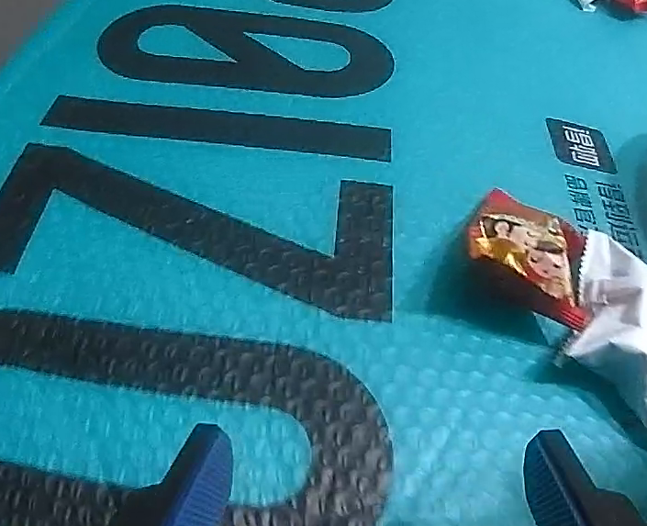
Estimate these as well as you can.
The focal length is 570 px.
Q1. Please compute the straight-line distance between the white packet at 639,330 and the spot at 156,256.
A1. It's about 18.1 centimeters.

Q2. What distance is the spot at 310,507 from the camera at?
A2. Approximately 16.2 centimeters.

Q3. Which is the more faraway one, the white packet at 639,330 or the teal bubble mat at 100,220?
A3. That's the teal bubble mat.

Q4. In this image, which is closer: the spot at 162,38 or the spot at 7,276?
A4. It's the spot at 7,276.

